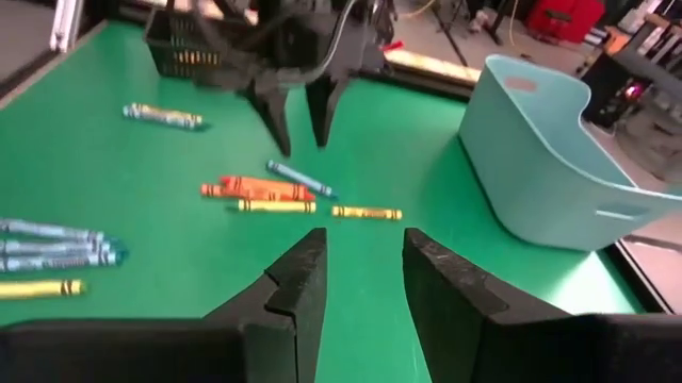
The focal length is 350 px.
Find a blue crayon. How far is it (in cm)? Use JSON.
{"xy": [275, 168], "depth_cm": 38.9}
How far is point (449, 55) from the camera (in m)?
3.274
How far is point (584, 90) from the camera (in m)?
0.520
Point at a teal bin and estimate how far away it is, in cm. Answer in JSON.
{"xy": [569, 202], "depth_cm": 34.8}
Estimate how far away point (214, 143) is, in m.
0.397
